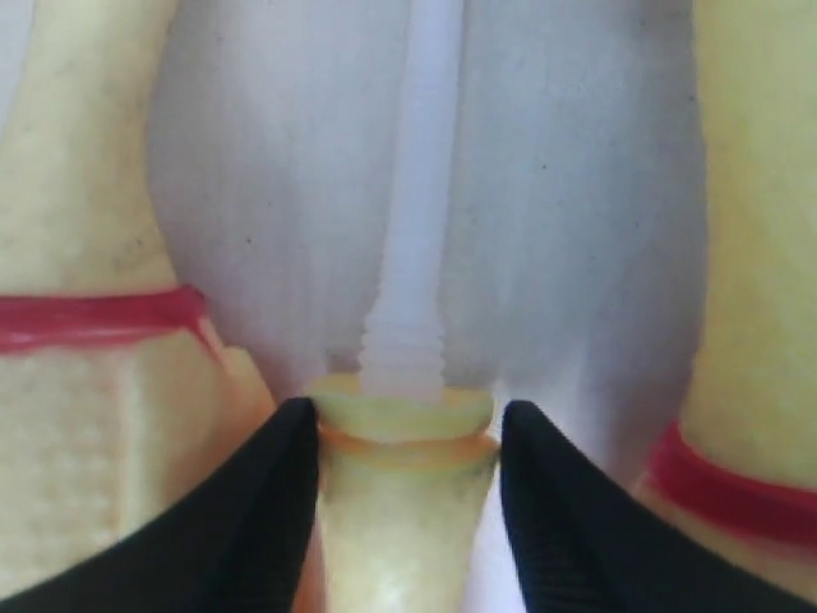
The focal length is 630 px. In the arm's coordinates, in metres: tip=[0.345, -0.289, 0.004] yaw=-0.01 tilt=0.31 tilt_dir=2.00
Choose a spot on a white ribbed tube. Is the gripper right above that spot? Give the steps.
White ribbed tube: pixel (401, 356)
Going straight down, the gripper lands at: (415, 445)
Offset right in the picture ≈ -0.003 m
Offset up in the picture ≈ 0.016 m
Picture right, in the arm's axes = (cos(yaw), sin(yaw)) = (cos(-0.01), sin(-0.01)) = (1.000, -0.010)
Picture up, in the arm's axes = (-sin(yaw), cos(yaw)) = (0.010, 1.000)
Move = offset right × picture right + offset up × picture up = -0.003 × (1.000, -0.010) + 0.016 × (0.010, 1.000) = (-0.003, 0.016) m
New position = tip + move = (0.345, -0.289) + (-0.003, 0.016) = (0.342, -0.273) m
Distance to move = √((-0.003)² + 0.016²) = 0.016 m
Lined up (within 0.02 m)? 0.016 < 0.02, so yes
